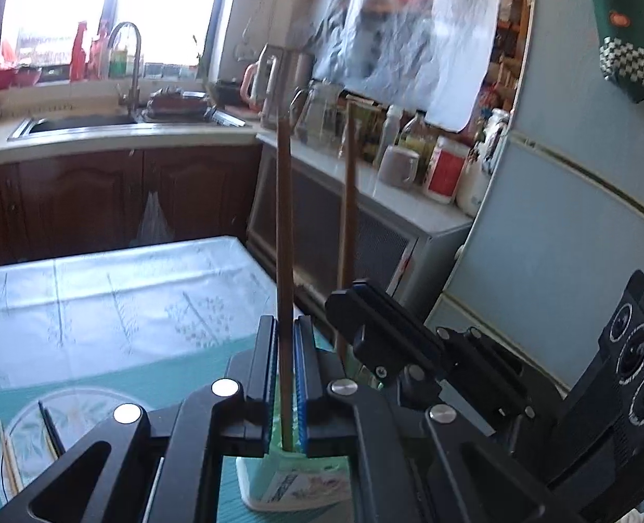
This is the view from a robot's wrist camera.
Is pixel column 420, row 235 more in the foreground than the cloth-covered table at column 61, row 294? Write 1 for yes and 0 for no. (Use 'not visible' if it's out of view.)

0

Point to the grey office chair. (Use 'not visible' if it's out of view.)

not visible

